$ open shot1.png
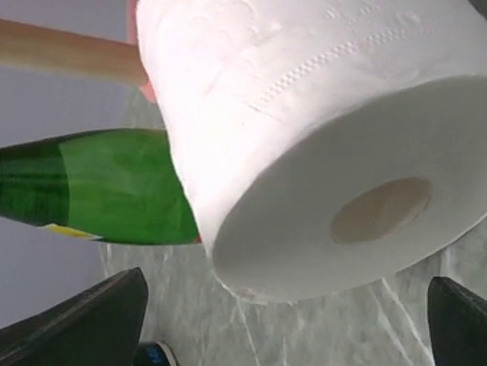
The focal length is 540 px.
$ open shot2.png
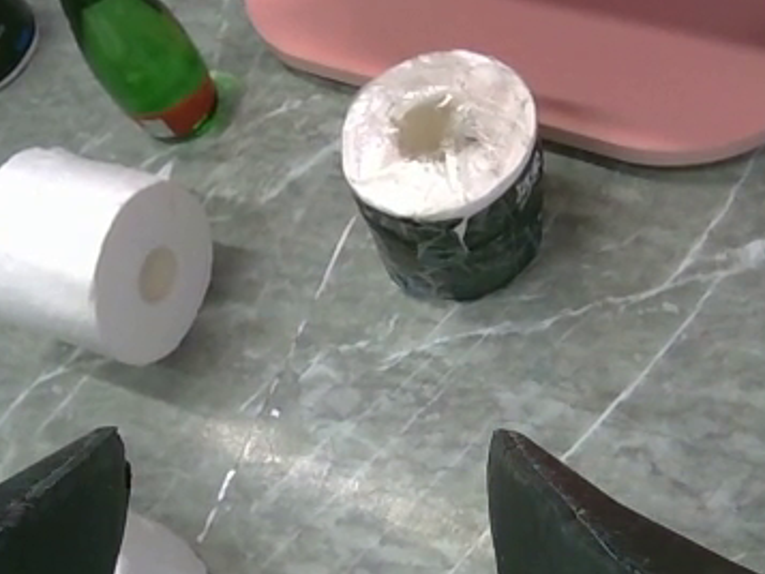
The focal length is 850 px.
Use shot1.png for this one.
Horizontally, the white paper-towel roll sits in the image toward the right.
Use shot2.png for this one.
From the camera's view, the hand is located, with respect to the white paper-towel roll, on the right.
